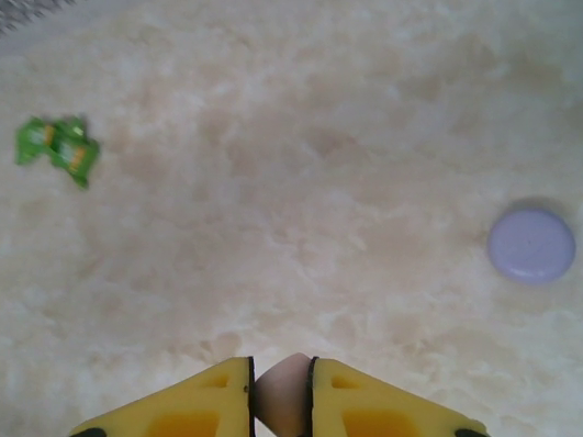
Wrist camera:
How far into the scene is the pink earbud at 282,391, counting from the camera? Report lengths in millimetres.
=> 91 mm
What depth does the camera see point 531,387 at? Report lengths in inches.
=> 10.4 in
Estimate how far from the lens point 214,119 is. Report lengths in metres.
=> 0.439 m
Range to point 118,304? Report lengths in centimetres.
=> 42.2 cm
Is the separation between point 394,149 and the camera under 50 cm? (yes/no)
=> yes
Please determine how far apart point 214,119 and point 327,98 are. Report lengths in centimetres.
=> 12.2 cm
